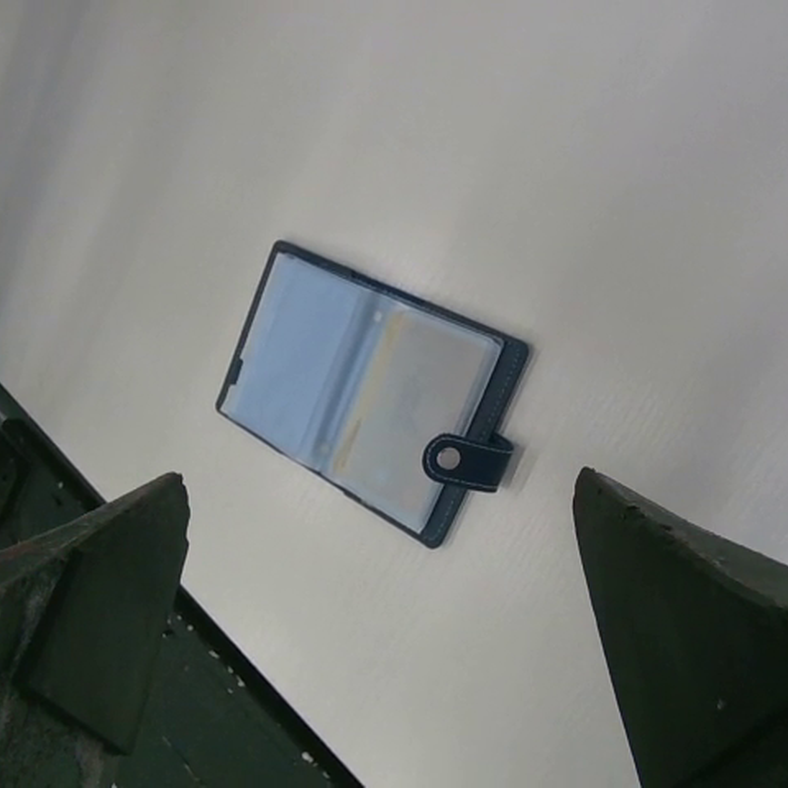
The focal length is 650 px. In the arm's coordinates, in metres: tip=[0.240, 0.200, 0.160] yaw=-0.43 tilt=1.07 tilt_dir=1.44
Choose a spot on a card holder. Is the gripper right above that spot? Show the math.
Card holder: pixel (360, 378)
Where the gripper would land: (548, 482)
Offset right in the image ≈ -0.090 m
Offset up in the image ≈ 0.051 m
Image right, in the arm's axes = (cos(yaw), sin(yaw)) = (cos(-0.43), sin(-0.43)) = (0.909, -0.417)
Image up, in the arm's axes = (-sin(yaw), cos(yaw)) = (0.417, 0.909)
Move = offset right × image right + offset up × image up = -0.090 × (0.909, -0.417) + 0.051 × (0.417, 0.909) = (-0.061, 0.084) m
Target = tip + move = (0.240, 0.200) + (-0.061, 0.084) = (0.179, 0.284) m
Distance to move = √((-0.061)² + 0.084²) = 0.104 m
Lined up (within 0.02 m)? 0.104 ≥ 0.02, so no
